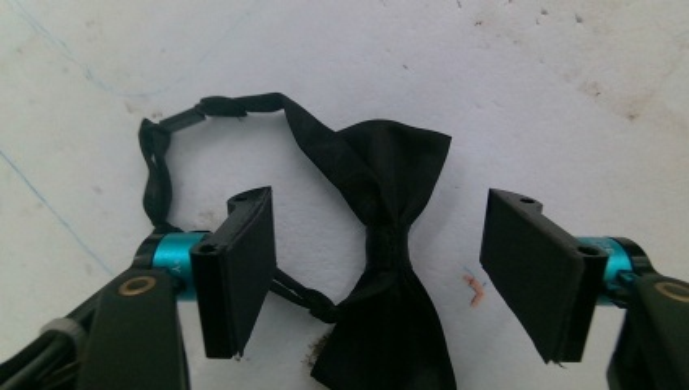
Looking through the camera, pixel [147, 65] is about 6.5 in away.
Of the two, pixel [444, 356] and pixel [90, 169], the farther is pixel [90, 169].
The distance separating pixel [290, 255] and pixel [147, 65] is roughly 4.5 in.
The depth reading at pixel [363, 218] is 5.1 in.
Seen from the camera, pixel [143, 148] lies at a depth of 5.9 in.
